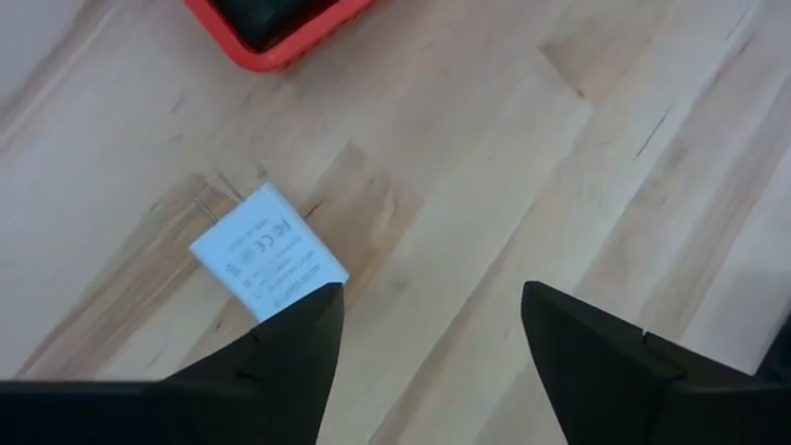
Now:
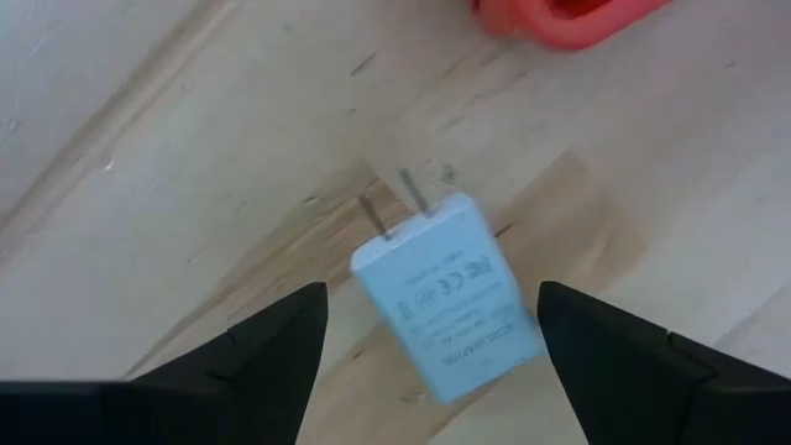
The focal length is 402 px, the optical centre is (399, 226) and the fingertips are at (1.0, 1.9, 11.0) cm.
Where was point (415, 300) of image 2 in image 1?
[239, 260]
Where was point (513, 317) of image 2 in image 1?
[317, 259]
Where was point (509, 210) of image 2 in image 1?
[314, 193]
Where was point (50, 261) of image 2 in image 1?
out of view
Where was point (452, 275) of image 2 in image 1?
[264, 236]
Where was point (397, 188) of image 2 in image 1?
[223, 189]
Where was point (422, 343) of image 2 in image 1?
[251, 293]
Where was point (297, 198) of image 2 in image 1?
[144, 208]
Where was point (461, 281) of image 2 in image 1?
[272, 240]
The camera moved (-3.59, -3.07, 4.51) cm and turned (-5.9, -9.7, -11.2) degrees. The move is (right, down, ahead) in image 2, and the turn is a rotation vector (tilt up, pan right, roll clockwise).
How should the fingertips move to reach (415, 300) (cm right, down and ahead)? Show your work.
Match in image 1: (239, 260)
Lens distortion: small
Corrected for the turn = (239, 260) rotated by (5.9, 9.7, 11.2) degrees = (314, 194)
Parallax in y = 194 - 300 = -106 px
Pixels from centre = 194 - 226 = -32 px
Depth = (focal length · move down - pixels from centre · move ahead) / parallax = (402 · (-3.07) - (-32) · 4.51) / (-106) = (-1234.14 - (-144.32)) / (-106) = -1089.82 / (-106) = 10.3 cm
Right of the camera = (x - centre x) · depth / focal length = (415 - 399) · 10.3 / 402 = 0.4 cm
Down from the camera = (y - centre y) · depth / focal length = (300 - 226) · 10.3 / 402 = 1.9 cm
From the fingertips = (right, down, depth) - fingertips = (0.4, 1.9, 10.3) - (1.0, 1.9, 11.0) = (-0.6, 0.0, -0.7) cm
Between the fingers? yes
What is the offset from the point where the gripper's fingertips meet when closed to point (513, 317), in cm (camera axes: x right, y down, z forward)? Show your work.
Match in image 1: (317, 259)
Lens distortion: small
Corrected for the turn = (317, 259) rotated by (5.9, 9.7, 11.2) degrees = (385, 208)
Parallax in x = 385 - 513 = -128 px
Pixels from centre = 385 - 399 = -14 px
Depth = (focal length · move right - pixels from centre · move ahead) / parallax = (402 · (-3.59) - (-14) · 4.51) / (-128) = (-1443.18 - (-63.14)) / (-128) = -1380.04 / (-128) = 10.8 cm
Right of the camera = (x - centre x) · depth / focal length = (513 - 399) · 10.8 / 402 = 3.1 cm
Down from the camera = (y - centre y) · depth / focal length = (317 - 226) · 10.8 / 402 = 2.4 cm
From the fingertips = (right, down, depth) - fingertips = (3.1, 2.4, 10.8) - (1.0, 1.9, 11.0) = (2.1, 0.5, -0.2) cm
Between the fingers? maybe
